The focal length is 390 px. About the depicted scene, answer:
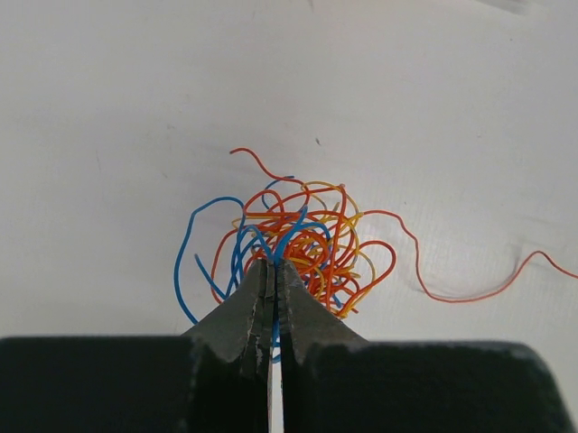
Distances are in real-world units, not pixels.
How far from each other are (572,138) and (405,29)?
0.562ft

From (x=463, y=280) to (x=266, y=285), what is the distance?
277mm

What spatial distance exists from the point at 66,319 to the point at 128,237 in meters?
0.095

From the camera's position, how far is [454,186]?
33.5cm

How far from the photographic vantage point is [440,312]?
1.110ft

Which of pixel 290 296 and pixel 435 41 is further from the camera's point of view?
pixel 435 41

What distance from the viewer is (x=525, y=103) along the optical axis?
1.099 ft

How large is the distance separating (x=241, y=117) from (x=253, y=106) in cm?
1.4

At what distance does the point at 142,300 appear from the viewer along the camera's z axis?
13.21 inches

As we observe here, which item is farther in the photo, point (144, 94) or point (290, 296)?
point (144, 94)

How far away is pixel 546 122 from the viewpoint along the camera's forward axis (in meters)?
0.335

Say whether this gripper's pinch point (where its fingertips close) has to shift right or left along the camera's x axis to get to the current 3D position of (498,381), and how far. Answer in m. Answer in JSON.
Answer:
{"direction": "right", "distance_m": 0.022}

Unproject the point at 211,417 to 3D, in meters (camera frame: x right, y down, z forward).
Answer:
(-0.009, 0.022, 0.043)

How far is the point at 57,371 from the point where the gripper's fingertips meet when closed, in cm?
11.9

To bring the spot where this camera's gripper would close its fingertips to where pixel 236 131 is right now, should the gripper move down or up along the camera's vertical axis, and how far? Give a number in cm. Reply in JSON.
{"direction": "up", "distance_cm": 9.2}

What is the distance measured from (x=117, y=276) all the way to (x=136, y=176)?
0.088 meters

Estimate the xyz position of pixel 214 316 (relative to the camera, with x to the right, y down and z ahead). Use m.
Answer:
(-0.017, 0.023, 0.089)

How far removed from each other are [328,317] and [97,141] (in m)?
0.310

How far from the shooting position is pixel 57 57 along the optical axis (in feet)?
1.081

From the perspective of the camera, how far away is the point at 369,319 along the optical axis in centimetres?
33.8

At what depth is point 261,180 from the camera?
0.332 metres

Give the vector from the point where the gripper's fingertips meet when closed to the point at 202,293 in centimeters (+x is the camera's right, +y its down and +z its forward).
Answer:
(-7.0, 4.7, 18.5)

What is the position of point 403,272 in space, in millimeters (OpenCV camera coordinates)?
(98, 49, 337)

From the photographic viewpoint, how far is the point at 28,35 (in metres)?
0.329

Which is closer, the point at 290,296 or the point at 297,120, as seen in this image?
the point at 290,296
